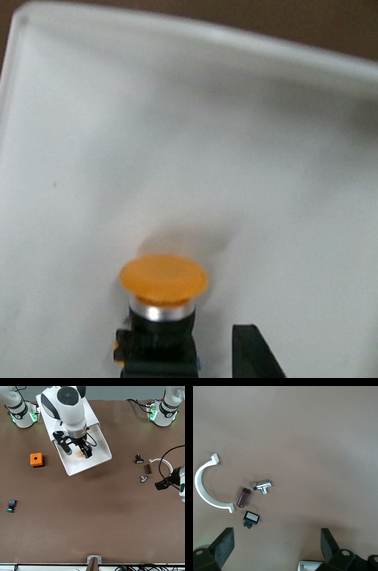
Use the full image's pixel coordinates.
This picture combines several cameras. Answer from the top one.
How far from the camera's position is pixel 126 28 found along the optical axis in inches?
7.28

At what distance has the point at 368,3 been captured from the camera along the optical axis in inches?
16.75

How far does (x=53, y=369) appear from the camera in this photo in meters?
0.251

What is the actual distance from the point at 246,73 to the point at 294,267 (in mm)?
102

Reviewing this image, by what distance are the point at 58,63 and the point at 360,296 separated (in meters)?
0.187

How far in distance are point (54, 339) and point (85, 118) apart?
4.61 inches

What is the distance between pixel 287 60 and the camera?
0.192 meters

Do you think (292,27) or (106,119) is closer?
(106,119)

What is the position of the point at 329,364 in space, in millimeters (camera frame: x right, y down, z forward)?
(72, 90, 265)

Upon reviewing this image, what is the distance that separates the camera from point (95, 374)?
0.848 ft

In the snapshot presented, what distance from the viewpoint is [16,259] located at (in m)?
0.229

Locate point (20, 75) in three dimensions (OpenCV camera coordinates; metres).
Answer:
(-0.076, -0.051, 0.205)

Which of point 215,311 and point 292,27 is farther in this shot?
point 292,27

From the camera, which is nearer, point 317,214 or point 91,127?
point 91,127

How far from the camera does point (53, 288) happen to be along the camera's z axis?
24.1cm

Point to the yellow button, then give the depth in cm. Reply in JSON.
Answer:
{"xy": [161, 337], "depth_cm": 22.7}

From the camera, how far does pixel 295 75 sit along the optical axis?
0.690ft

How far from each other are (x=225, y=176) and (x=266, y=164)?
2.0 centimetres
